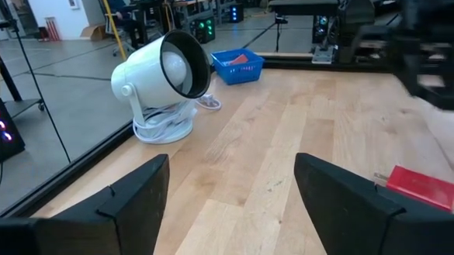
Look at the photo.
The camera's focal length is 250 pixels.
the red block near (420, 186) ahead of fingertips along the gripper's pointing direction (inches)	5
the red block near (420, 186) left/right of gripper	right
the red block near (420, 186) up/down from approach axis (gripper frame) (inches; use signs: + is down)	4
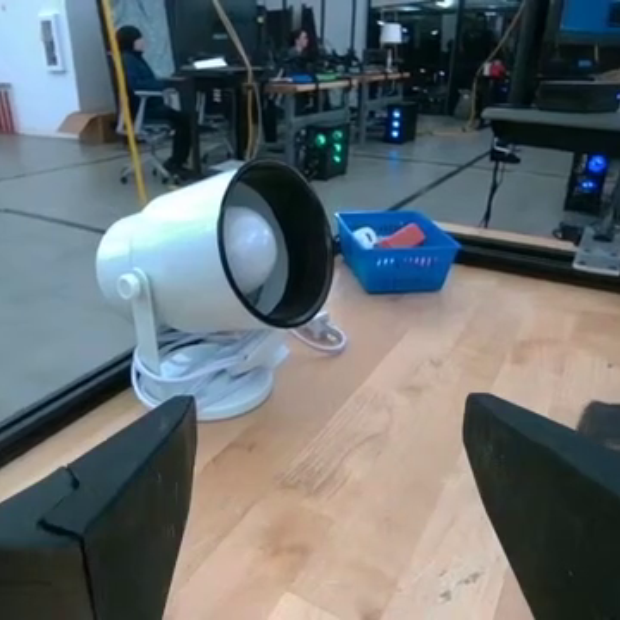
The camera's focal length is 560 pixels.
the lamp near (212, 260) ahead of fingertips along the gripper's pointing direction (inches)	9
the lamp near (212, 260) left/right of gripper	left
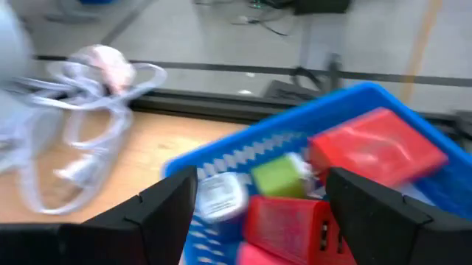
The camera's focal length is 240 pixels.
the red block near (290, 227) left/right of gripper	right
